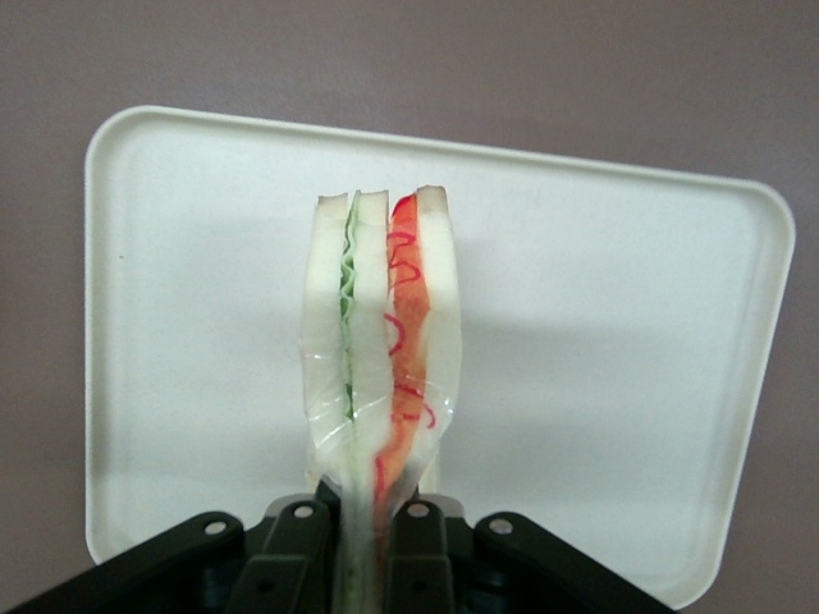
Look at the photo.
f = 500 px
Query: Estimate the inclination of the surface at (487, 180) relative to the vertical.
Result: approx. 90 deg
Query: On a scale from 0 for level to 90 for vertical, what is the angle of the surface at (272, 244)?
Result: approx. 0 deg
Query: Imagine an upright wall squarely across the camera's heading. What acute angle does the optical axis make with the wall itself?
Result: approx. 10 deg
